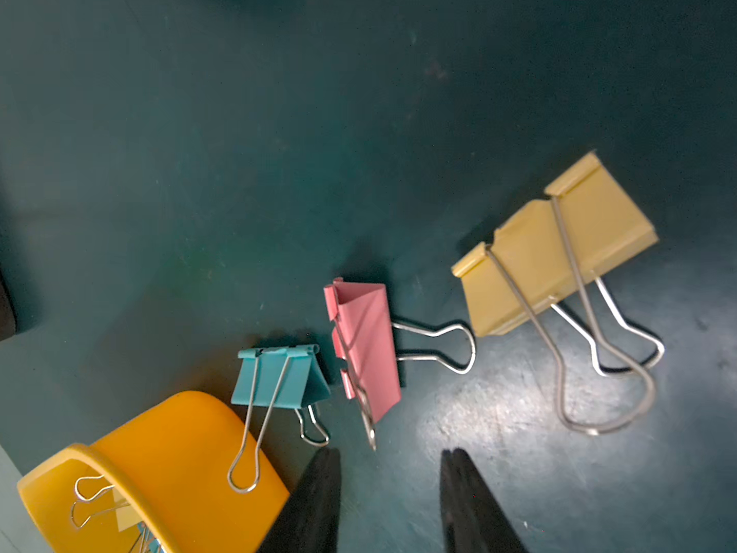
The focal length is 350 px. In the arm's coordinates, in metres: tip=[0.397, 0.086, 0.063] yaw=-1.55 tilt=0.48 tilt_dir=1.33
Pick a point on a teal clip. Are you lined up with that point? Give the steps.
Teal clip: pixel (279, 375)
Going straight down, the gripper lands at: (384, 470)
Offset right in the picture ≈ -0.076 m
Offset up in the picture ≈ -0.020 m (measured parallel to the ground, though from here the point appears above the landing spot)
Picture right, in the arm's axes = (cos(yaw), sin(yaw)) = (cos(-1.55), sin(-1.55)) = (0.021, -1.000)
Picture up, in the arm's axes = (-sin(yaw), cos(yaw)) = (1.000, 0.021)
Move = offset right × picture right + offset up × picture up = -0.076 × (0.021, -1.000) + (-0.020) × (1.000, 0.021) = (-0.022, 0.076) m
Target = tip + move = (0.397, 0.086) + (-0.022, 0.076) = (0.375, 0.162) m
Distance to move = √((-0.022)² + 0.076²) = 0.079 m
Lined up (within 0.02 m)? 0.079 ≥ 0.02, so no
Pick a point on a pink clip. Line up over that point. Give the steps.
Pink clip: pixel (369, 346)
Going straight down, the gripper lands at: (384, 470)
Offset right in the picture ≈ -0.026 m
Offset up in the picture ≈ 0.009 m
Picture right, in the arm's axes = (cos(yaw), sin(yaw)) = (cos(-1.55), sin(-1.55)) = (0.021, -1.000)
Picture up, in the arm's axes = (-sin(yaw), cos(yaw)) = (1.000, 0.021)
Move = offset right × picture right + offset up × picture up = -0.026 × (0.021, -1.000) + 0.009 × (1.000, 0.021) = (0.008, 0.026) m
Target = tip + move = (0.397, 0.086) + (0.008, 0.026) = (0.405, 0.112) m
Distance to move = √(0.008² + 0.026²) = 0.027 m
Lined up already (within 0.02 m)? 0.027 ≥ 0.02, so no
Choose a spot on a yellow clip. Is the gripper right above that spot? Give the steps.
Yellow clip: pixel (550, 245)
Going straight down, the gripper lands at: (384, 470)
Offset right in the picture ≈ 0.031 m
Offset up in the picture ≈ 0.054 m
Picture right, in the arm's axes = (cos(yaw), sin(yaw)) = (cos(-1.55), sin(-1.55)) = (0.021, -1.000)
Picture up, in the arm's axes = (-sin(yaw), cos(yaw)) = (1.000, 0.021)
Move = offset right × picture right + offset up × picture up = 0.031 × (0.021, -1.000) + 0.054 × (1.000, 0.021) = (0.055, -0.030) m
Target = tip + move = (0.397, 0.086) + (0.055, -0.030) = (0.452, 0.056) m
Distance to move = √(0.055² + (-0.030)²) = 0.063 m
Lined up (within 0.02 m)? 0.063 ≥ 0.02, so no
